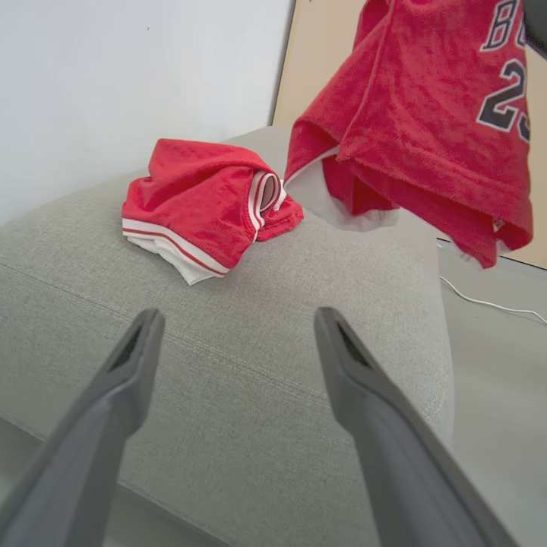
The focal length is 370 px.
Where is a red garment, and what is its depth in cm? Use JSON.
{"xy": [409, 139], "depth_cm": 18.4}
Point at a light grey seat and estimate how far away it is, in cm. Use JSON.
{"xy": [241, 458], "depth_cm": 31.9}
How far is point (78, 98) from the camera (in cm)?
61.2
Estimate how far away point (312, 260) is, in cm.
40.9
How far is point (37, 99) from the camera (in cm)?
54.5
